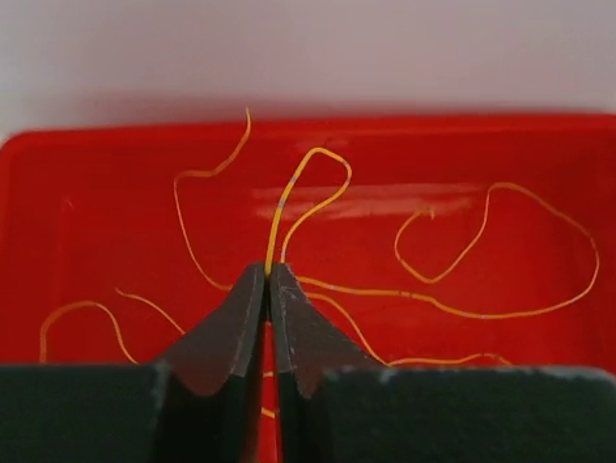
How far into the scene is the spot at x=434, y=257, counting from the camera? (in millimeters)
385 millimeters.
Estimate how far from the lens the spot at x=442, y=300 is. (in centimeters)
37.6 centimeters.
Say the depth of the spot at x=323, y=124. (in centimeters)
34.6 centimeters.
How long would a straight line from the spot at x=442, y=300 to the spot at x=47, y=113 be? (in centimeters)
32.6 centimeters.
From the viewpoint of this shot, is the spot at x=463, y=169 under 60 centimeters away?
Yes.
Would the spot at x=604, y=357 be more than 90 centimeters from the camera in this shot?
No.
